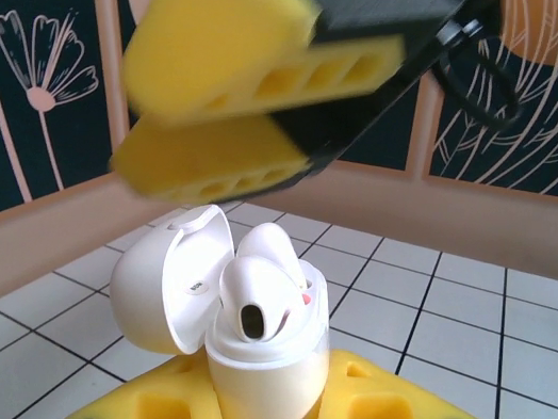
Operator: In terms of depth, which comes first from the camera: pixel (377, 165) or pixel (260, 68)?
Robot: pixel (260, 68)
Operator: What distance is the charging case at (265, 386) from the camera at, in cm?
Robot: 6.6
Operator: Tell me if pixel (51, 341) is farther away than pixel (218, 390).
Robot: yep
